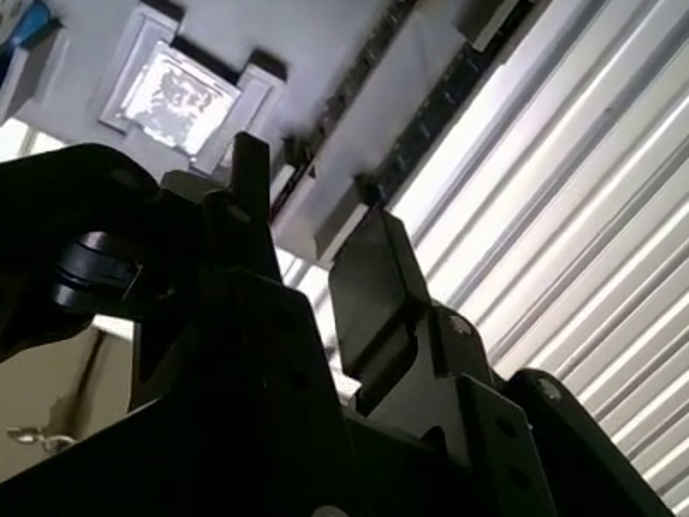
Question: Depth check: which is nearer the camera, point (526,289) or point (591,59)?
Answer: point (591,59)

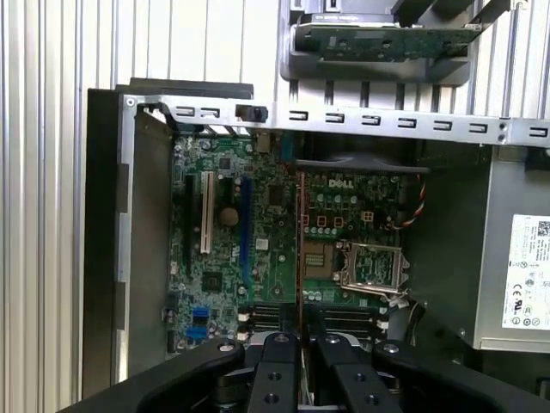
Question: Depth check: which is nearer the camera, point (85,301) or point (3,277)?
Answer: point (85,301)

